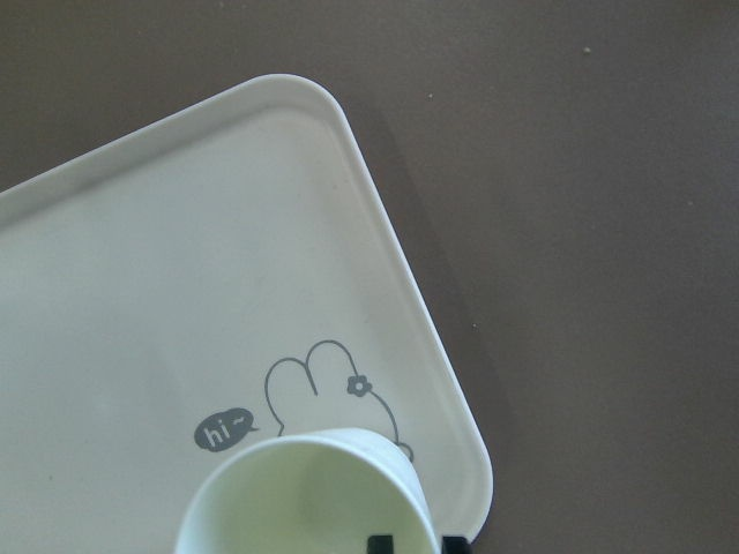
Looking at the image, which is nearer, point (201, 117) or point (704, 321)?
point (704, 321)

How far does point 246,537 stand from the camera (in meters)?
0.193

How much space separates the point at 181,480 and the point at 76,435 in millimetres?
55

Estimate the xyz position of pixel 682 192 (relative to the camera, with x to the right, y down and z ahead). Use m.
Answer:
(0.133, -0.035, 0.227)

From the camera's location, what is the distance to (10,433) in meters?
0.250

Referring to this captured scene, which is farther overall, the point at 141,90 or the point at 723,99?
the point at 141,90

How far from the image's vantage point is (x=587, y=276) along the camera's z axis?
0.228 meters

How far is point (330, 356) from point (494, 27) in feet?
0.551

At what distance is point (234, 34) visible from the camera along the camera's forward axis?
26.1cm

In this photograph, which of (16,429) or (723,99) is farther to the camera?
(16,429)

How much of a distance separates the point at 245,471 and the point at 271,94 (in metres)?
0.164

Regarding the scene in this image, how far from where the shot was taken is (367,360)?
23.5 centimetres

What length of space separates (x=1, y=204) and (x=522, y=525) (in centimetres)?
28.0

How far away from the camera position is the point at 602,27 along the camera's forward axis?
9.43 inches

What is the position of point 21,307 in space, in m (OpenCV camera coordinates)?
(-0.168, 0.016, 0.257)

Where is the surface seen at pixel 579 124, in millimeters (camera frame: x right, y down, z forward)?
(92, -67, 236)

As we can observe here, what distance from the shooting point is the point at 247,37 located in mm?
260

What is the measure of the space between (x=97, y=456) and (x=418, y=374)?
0.497 ft

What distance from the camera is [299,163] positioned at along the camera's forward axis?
0.247 metres

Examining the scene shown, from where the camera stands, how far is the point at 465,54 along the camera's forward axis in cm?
24.6

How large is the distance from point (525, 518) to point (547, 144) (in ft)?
0.524
